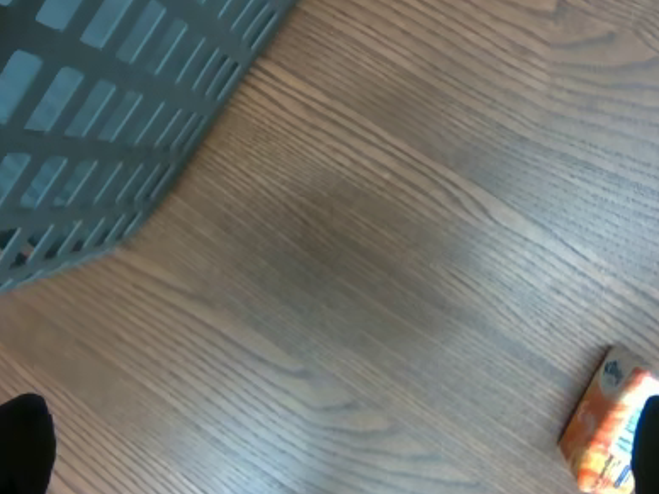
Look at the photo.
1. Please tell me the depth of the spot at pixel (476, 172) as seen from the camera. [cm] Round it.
Looks like 35 centimetres.
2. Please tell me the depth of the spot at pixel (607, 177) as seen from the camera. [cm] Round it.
Looks like 33 centimetres.
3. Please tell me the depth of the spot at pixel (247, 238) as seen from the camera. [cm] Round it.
Looks like 38 centimetres.
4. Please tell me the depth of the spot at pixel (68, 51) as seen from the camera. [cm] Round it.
Looks like 18 centimetres.
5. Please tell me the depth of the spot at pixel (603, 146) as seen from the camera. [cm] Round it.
Looks like 33 centimetres.
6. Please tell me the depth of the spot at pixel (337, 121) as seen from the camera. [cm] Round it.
Looks like 36 centimetres.
